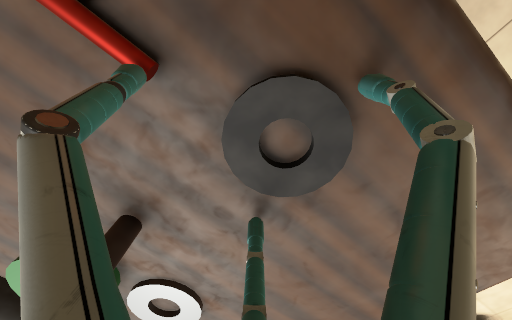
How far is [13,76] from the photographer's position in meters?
0.175

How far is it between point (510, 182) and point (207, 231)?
284 millimetres

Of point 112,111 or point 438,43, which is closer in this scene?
point 112,111

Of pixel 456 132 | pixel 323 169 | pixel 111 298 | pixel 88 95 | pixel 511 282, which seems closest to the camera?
pixel 111 298

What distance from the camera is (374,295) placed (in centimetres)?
27.8

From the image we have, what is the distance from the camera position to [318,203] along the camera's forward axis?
217mm

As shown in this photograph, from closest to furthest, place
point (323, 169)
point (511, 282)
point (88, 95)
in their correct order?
point (88, 95)
point (323, 169)
point (511, 282)

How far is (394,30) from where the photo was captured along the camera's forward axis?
148 mm

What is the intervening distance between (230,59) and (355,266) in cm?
25.2

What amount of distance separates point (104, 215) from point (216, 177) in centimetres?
13.4

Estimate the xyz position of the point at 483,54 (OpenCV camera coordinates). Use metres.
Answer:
(0.156, -0.072, 0.154)

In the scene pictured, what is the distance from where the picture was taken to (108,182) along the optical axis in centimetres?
21.8

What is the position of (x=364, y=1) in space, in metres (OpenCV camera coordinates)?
(0.069, -0.100, 0.142)

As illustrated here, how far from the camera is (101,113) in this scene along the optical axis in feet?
0.312

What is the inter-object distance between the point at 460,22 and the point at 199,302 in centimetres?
37.5

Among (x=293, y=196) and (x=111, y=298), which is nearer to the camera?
(x=111, y=298)

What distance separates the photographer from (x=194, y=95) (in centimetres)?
17.5

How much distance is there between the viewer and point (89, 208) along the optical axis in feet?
0.192

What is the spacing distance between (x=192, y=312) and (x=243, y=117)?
0.922ft

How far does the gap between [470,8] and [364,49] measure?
41.38 inches

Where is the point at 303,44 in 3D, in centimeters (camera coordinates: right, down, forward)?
(3.3, -8.0, 15.5)

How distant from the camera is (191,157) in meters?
0.200

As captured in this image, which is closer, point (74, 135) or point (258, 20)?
point (74, 135)
